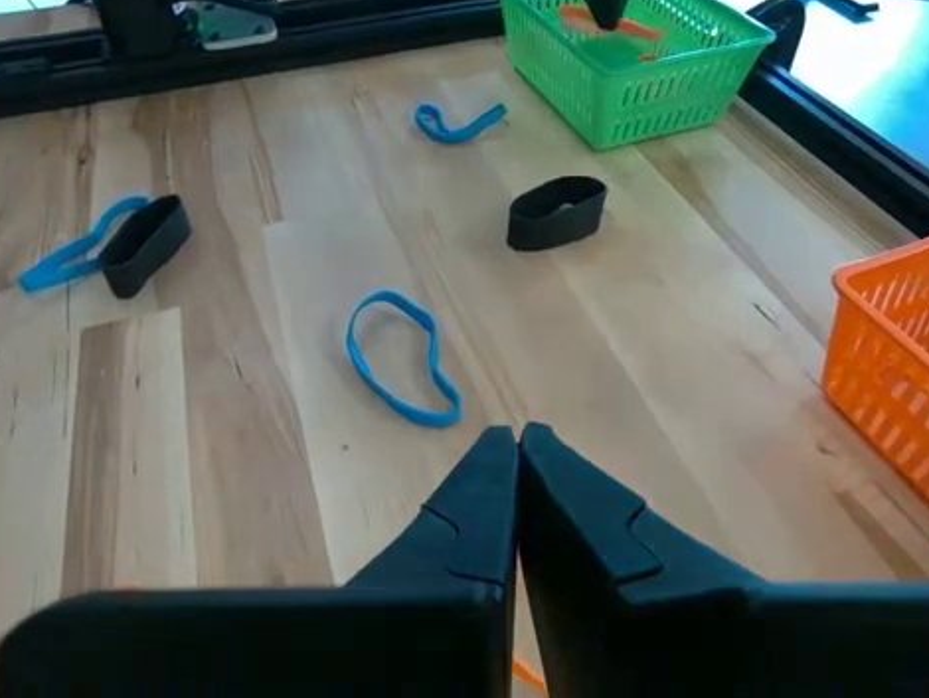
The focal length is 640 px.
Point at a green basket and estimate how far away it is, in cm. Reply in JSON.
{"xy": [627, 101], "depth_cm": 35.3}
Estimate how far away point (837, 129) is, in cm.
36.0
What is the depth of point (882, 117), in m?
2.007
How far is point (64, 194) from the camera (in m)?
0.360
